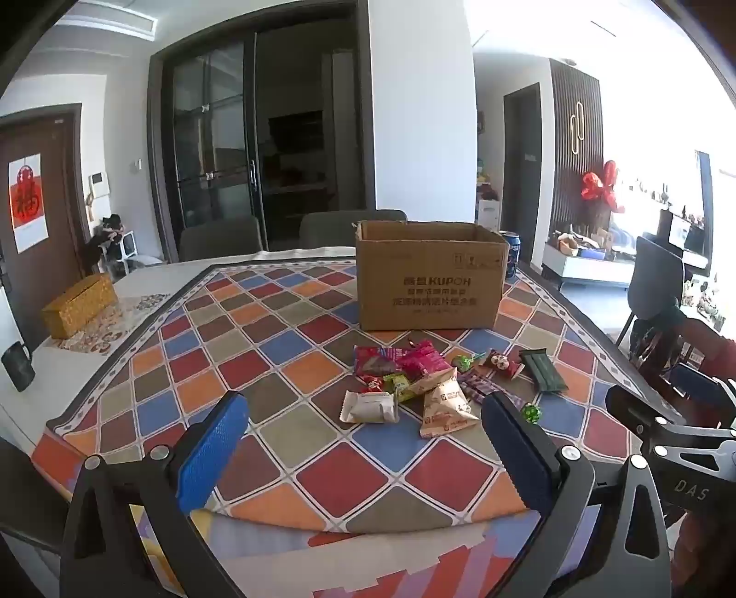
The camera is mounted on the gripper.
What distance separates the surface at x=134, y=219 from the camera? Give it in m. A rough figure will do. Leave out the unit. Answer: 1.5
Does the gap between the lens and the surface at x=328, y=274 exceed 1.1 metres? Answer: No
Between the surface at x=134, y=219 and the surface at x=376, y=167, how far is it? Give it in m. A rough figure will do. Leave out the unit. Answer: 1.8
Let me know whether the surface at x=489, y=492 is farther from the camera than 0.3 metres. Answer: No
From this vantage point, how far off is the surface at x=410, y=305? Give it in m. A rough figure will do. Leave out the unit. Answer: 0.4
